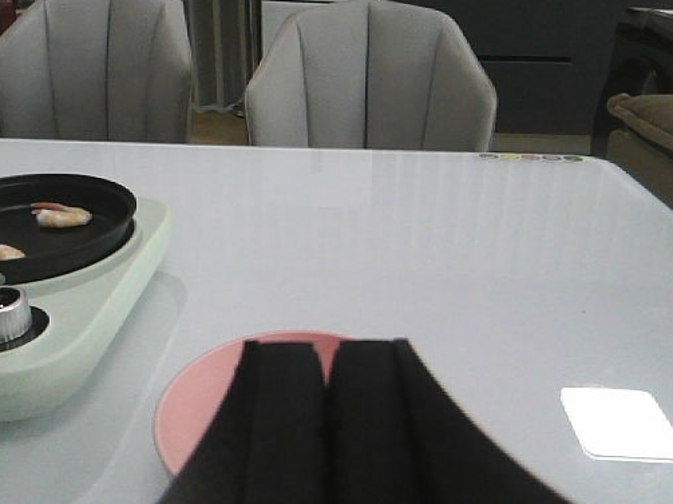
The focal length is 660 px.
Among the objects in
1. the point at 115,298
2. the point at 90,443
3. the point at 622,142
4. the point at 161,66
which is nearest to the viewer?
the point at 90,443

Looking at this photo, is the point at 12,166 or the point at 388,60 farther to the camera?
the point at 388,60

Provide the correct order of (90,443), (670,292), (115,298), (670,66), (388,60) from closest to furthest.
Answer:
(90,443) → (115,298) → (670,292) → (388,60) → (670,66)

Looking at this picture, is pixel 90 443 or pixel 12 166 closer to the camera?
pixel 90 443

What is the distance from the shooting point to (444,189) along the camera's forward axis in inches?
30.97

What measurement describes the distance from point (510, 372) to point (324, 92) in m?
0.951

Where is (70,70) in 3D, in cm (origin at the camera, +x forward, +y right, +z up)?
(156.1, -64.5, 44.0)

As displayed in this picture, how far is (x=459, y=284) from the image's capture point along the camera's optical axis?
0.573m

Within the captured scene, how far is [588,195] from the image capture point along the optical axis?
0.780m

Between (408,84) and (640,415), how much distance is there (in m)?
0.980

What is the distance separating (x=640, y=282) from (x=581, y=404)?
7.80 inches

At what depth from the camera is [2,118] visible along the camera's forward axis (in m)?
1.510

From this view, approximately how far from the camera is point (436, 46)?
128.3 cm

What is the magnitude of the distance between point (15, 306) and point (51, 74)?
1376 mm

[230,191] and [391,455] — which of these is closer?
[391,455]

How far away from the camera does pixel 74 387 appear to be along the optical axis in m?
0.378

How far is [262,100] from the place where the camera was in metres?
1.234

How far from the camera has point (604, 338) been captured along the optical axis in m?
0.503

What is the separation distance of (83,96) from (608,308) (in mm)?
1405

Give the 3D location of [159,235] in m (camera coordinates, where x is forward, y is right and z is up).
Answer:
(0.515, -0.139, 0.013)

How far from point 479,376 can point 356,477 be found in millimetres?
390

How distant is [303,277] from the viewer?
0.576 meters

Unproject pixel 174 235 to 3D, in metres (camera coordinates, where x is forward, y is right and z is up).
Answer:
(0.644, -0.159, 0.016)
